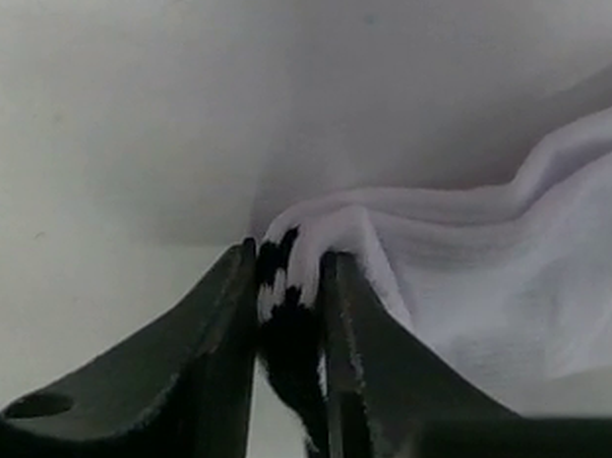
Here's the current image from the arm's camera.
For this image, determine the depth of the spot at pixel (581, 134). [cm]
14.6 cm.
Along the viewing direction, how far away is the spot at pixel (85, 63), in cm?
12.1 cm.
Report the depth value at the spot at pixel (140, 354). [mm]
93 mm.
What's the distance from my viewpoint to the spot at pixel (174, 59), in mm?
124 mm.
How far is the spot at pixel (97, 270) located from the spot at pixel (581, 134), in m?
0.099 m.
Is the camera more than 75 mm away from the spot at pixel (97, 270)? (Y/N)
Y.
